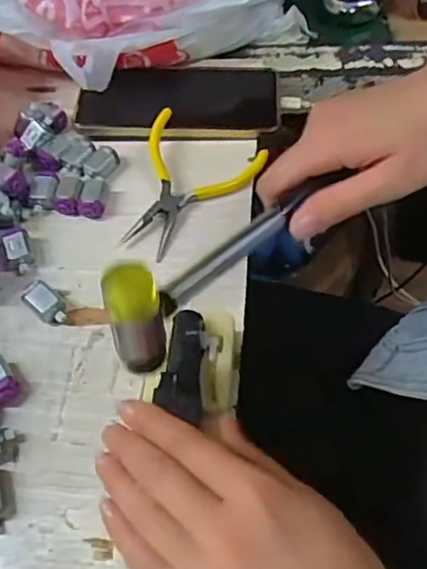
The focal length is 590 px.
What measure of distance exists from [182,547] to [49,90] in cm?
40.5

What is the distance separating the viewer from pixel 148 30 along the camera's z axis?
462 millimetres

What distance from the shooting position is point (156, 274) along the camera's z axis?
39.7 cm

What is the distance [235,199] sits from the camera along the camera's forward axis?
1.396 feet

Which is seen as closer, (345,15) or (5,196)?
(5,196)

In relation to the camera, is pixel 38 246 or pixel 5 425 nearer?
pixel 5 425

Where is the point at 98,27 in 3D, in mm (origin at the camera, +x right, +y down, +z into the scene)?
(-92, -206, 458)

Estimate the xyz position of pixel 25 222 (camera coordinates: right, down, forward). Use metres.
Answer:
(-0.139, -0.046, 0.426)

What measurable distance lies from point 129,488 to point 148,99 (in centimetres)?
36.0

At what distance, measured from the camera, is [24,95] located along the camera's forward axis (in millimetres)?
516

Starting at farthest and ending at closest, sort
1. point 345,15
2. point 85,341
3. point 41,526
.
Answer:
1. point 345,15
2. point 85,341
3. point 41,526

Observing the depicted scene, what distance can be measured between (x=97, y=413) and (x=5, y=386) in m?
0.056

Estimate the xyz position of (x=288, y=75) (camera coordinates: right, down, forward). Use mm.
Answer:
(68, -190, 526)

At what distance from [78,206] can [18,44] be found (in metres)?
0.179

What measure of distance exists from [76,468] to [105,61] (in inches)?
12.46

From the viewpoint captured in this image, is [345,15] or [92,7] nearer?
[92,7]

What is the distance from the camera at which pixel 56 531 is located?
12.21 inches

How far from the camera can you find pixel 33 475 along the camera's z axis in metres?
0.327

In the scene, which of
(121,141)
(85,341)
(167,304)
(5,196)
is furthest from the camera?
(121,141)

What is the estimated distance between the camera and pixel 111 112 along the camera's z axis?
0.526 metres

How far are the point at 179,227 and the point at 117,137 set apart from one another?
0.105m

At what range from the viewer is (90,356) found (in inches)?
14.36

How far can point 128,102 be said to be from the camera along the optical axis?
520 mm
